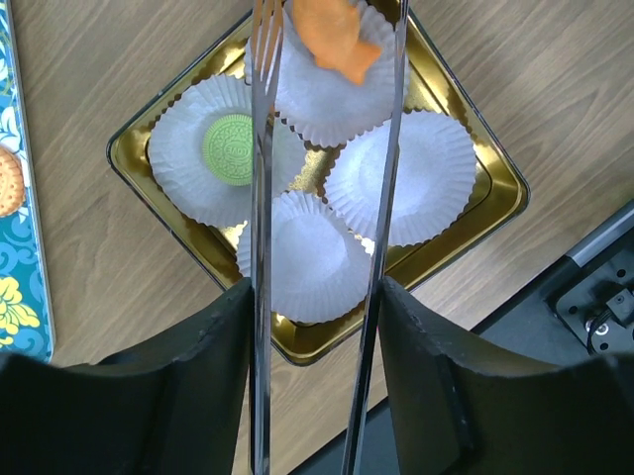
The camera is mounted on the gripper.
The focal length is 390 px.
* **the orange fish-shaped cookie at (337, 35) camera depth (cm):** 21.0
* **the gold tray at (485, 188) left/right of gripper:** right
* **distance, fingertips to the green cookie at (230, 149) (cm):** 12.8
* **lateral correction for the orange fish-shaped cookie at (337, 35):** right
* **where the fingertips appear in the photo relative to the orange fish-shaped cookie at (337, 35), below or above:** below
